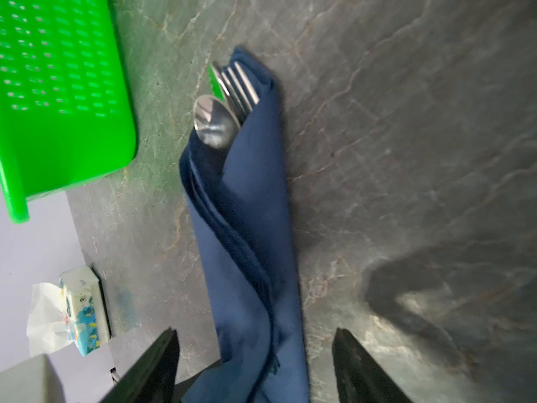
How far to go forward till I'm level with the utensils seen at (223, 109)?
About 6.9cm along the axis.

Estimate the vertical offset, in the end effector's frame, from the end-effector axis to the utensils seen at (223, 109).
It's 7.3cm up.

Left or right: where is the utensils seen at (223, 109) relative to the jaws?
For the utensils seen at (223, 109), it's left.

